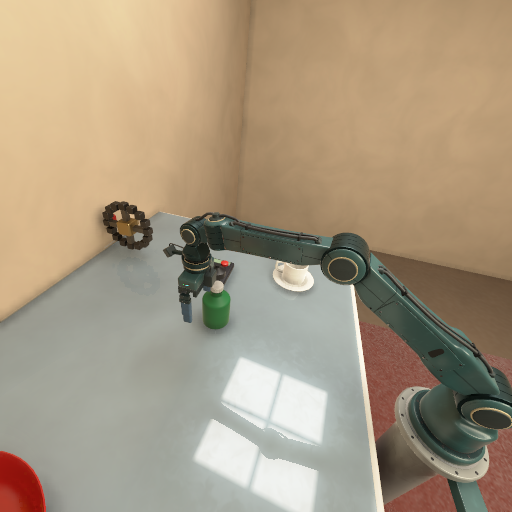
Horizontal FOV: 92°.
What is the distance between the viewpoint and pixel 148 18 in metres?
1.024

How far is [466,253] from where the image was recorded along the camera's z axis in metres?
2.727

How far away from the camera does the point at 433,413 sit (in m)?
0.499

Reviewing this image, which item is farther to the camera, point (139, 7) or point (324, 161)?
point (324, 161)

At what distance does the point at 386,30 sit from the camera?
194.6cm

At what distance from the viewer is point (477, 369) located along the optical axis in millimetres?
401

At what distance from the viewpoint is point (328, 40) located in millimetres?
2058

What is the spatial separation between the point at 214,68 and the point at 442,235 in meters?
2.750

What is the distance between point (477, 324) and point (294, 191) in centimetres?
211.1

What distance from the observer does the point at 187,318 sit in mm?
607

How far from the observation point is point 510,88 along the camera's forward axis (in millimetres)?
1955

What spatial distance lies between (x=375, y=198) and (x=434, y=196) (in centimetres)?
55.0

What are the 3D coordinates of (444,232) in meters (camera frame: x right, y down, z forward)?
(2.049, -0.255, 2.663)

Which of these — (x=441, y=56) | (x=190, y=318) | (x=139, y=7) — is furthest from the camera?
(x=441, y=56)

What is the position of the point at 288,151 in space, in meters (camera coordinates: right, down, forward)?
(0.345, -1.108, 2.599)

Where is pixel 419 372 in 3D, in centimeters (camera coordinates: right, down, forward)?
(111.3, 79.3, 166.8)

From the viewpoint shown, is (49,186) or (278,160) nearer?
(49,186)

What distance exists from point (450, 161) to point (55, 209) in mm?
3003

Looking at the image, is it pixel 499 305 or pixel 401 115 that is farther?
pixel 499 305

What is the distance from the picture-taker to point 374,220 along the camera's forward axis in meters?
2.774

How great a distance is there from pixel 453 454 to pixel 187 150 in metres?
1.751

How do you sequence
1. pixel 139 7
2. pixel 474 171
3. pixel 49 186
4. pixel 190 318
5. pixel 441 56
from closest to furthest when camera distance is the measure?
pixel 190 318 < pixel 49 186 < pixel 139 7 < pixel 441 56 < pixel 474 171

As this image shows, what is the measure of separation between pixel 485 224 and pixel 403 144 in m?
1.229
